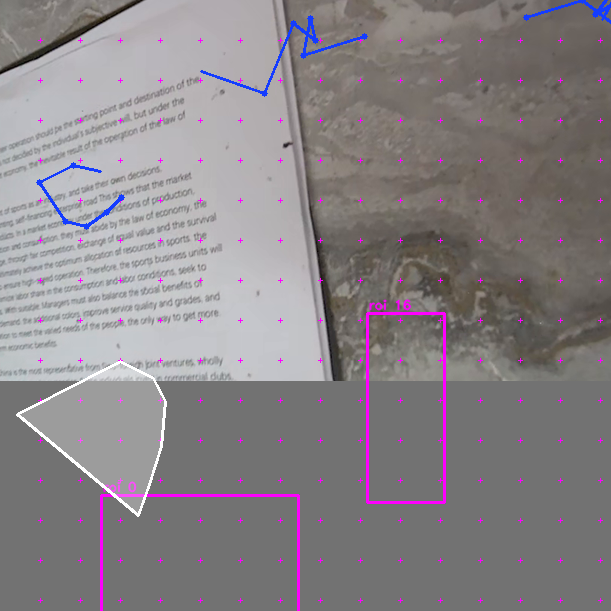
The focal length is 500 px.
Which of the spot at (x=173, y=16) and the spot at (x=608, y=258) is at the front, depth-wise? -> spot at (x=608, y=258)
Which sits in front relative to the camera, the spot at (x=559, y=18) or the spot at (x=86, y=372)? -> spot at (x=559, y=18)
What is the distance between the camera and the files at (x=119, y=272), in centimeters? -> 19.5
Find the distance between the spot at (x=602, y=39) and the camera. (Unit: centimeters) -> 16.5
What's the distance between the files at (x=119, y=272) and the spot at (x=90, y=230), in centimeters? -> 2.3
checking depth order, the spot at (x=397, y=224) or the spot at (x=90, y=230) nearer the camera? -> spot at (x=397, y=224)
